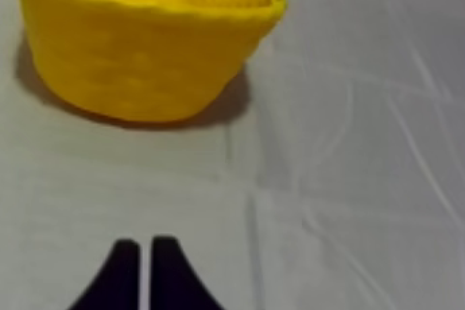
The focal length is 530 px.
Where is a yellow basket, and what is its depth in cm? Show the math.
Position in the image: (148, 43)
Edge pixels: (23, 14), (281, 14)
Apparent span = 281 − 23 = 258 px
Actual span ≈ 16.1 cm
Depth = focal length × actual span / apparent span = 530 × 16.1 / 258 = 33.1 cm
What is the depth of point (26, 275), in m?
0.275
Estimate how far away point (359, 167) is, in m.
0.395
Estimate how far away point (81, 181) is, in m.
0.326
